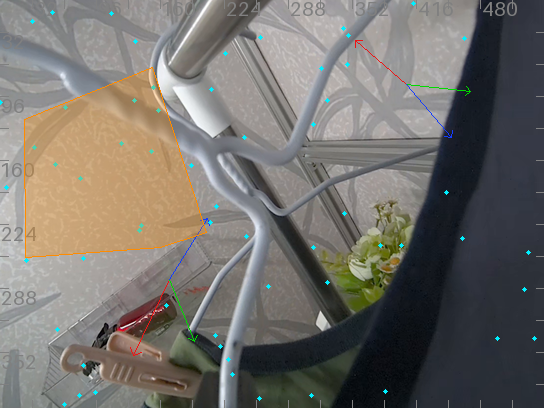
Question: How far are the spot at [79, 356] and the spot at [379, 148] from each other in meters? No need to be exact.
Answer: About 0.47 m.

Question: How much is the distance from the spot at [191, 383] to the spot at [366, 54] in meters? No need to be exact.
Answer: I get 0.44 m.

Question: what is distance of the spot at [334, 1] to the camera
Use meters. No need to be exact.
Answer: 0.45 m from the camera.

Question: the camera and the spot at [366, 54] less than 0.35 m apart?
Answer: nope

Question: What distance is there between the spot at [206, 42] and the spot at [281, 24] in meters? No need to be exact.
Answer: Looks like 0.49 m.

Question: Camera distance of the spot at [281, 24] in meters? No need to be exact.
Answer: It's 0.56 m away.

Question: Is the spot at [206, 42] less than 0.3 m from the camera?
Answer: yep

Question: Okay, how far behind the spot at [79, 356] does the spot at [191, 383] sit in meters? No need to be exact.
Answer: Depth difference is 0.03 m.

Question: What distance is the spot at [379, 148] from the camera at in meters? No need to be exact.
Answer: It's about 0.53 m away.

